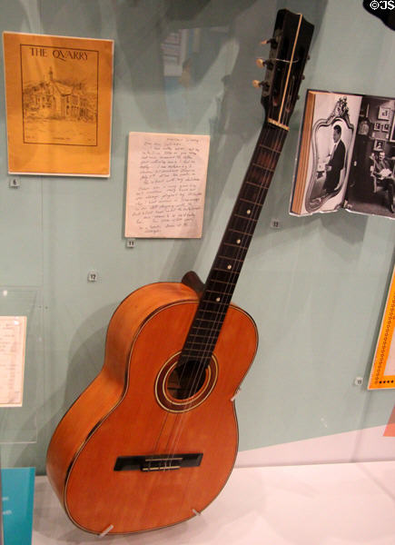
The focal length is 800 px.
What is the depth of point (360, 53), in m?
1.56
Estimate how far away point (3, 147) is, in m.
1.45
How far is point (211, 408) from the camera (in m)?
1.52
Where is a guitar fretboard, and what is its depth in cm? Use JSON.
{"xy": [233, 248], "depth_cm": 145.6}
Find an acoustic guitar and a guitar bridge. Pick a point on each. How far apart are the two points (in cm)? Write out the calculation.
Acoustic guitar: pixel (177, 362), depth: about 146.6 cm
Guitar bridge: pixel (157, 462), depth: about 148.8 cm
Offset in the image plane: about 19.3 cm
Depth offset = 148.8 - 146.6 = 2.2 cm
Distance = sqrt(offset in the image plane^2 + depth offset^2) = sqrt(19.3^2 + 2.2^2) = 19.4 cm
